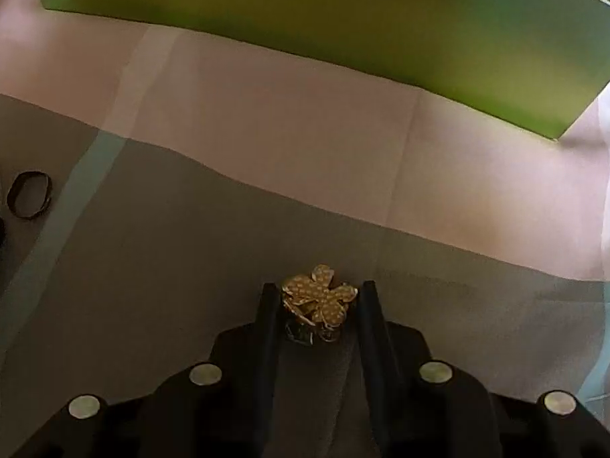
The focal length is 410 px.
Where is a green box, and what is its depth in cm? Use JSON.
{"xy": [519, 37], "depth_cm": 11.9}
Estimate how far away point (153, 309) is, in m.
0.12
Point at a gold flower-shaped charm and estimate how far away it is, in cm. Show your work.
Location: (311, 298)
Edges: (292, 276), (344, 318)
Size in pixels = √((344 - 292)² + (318 - 276)²) = 67 px
Real size ≈ 2.0 cm
Depth = focal length · real size / size in pixels = 410 · 2.0 / 67 = 12.2 cm
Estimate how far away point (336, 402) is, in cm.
11.3
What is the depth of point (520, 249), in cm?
13.5
